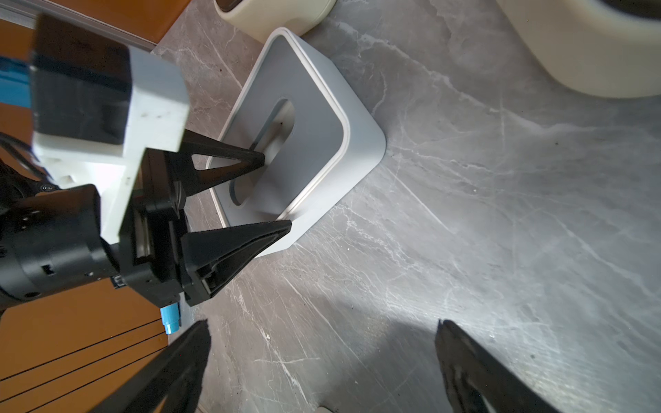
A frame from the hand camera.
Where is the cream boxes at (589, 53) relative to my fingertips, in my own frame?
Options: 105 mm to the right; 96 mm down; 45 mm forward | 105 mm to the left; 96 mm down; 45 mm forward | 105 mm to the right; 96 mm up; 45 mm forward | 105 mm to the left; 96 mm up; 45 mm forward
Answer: 105 mm to the right; 96 mm up; 45 mm forward
